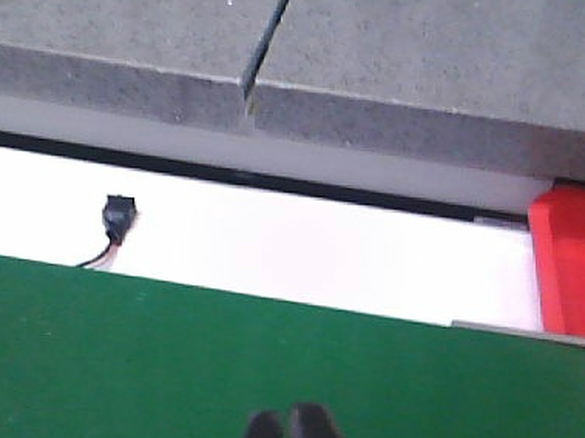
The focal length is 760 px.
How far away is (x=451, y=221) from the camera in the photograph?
57.0 cm

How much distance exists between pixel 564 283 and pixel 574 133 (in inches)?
4.05

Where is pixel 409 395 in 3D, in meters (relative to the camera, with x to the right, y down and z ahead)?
(0.056, 0.085, 0.361)

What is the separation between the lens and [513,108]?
512mm

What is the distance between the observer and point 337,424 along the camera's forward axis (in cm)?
34.5

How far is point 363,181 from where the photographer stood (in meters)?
0.576

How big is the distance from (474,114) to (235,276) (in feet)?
0.626

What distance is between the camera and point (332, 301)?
50.2 cm

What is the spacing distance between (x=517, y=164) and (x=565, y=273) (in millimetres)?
85

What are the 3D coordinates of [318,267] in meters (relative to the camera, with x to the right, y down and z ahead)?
(0.018, 0.034, 0.524)

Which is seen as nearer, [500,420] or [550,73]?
[500,420]

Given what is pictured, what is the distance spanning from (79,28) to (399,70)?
23.0cm

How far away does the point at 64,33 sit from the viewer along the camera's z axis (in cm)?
54.7

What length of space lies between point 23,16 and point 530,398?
1.429ft

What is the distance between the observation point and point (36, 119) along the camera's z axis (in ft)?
1.928

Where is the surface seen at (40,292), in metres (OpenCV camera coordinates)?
(-0.131, 0.038, 0.393)

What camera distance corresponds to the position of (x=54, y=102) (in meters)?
0.564

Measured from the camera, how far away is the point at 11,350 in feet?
1.195

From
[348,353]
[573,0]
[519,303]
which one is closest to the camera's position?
[348,353]

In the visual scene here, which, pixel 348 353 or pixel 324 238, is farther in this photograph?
pixel 324 238

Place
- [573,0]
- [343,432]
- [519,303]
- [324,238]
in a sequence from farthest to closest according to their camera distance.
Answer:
1. [573,0]
2. [324,238]
3. [519,303]
4. [343,432]

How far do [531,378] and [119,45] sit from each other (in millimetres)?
354

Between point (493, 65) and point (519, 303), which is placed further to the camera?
point (493, 65)
